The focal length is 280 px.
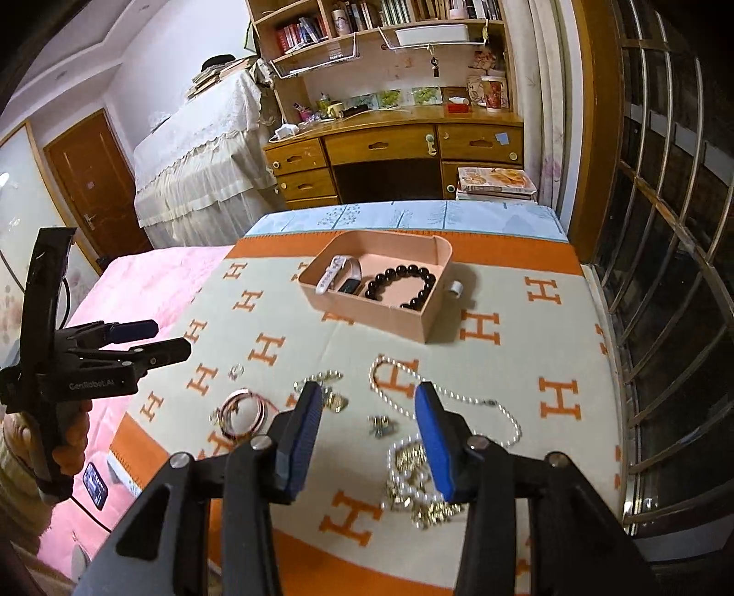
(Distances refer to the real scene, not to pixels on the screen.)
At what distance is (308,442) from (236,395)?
268 mm

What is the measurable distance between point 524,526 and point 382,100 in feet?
5.835

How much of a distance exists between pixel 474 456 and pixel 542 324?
0.271 m

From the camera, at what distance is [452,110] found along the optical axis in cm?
92.1

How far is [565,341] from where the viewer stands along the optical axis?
10.15 inches

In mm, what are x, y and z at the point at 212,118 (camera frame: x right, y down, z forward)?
(-886, -1125, 1111)

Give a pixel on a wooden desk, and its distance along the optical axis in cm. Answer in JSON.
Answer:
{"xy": [394, 151], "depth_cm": 101.2}

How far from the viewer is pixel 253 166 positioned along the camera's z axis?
1239 millimetres

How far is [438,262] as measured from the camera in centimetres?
37.4

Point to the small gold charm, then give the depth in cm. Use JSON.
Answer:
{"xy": [381, 426], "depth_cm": 25.2}

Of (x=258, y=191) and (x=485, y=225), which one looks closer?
(x=485, y=225)

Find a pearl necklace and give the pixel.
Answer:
(440, 394)

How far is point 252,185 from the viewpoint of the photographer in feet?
4.140

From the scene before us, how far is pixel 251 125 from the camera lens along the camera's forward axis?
1131 mm

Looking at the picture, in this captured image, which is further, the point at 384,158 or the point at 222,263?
the point at 384,158

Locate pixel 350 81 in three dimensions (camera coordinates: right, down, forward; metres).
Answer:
(-0.100, -1.344, 1.193)

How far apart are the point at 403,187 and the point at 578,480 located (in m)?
1.544

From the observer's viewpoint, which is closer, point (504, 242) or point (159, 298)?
point (504, 242)

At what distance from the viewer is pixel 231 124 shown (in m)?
1.094

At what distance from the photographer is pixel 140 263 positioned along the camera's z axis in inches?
42.45
